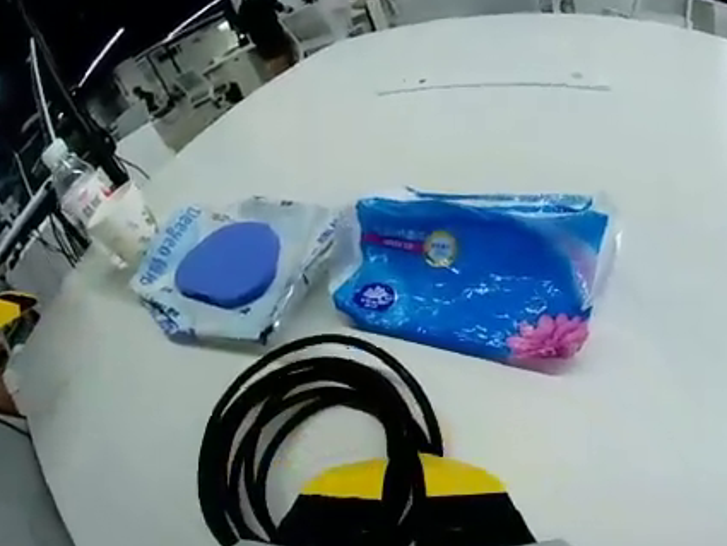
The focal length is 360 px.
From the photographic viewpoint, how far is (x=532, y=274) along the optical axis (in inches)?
6.05

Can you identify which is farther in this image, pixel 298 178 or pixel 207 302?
pixel 298 178

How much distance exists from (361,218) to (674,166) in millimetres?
232

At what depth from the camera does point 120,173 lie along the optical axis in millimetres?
631

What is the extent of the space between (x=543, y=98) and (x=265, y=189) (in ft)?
0.96

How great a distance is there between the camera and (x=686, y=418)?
0.09 m

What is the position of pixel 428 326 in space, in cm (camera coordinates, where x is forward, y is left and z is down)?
(16.6, -3.0, 2.5)

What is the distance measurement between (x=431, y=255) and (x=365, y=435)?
3.75 inches

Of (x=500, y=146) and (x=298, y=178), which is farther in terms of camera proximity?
(x=298, y=178)

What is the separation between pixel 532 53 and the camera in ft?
1.35

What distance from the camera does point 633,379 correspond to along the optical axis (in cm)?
11.5

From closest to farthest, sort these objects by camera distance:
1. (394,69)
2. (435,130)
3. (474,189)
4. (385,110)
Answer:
(474,189) < (435,130) < (385,110) < (394,69)

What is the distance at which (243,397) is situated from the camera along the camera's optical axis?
0.16 meters

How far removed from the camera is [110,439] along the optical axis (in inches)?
7.57

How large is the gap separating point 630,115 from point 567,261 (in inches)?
9.13

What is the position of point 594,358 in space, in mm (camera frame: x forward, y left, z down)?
(129, -98, 36)

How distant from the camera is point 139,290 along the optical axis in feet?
0.91
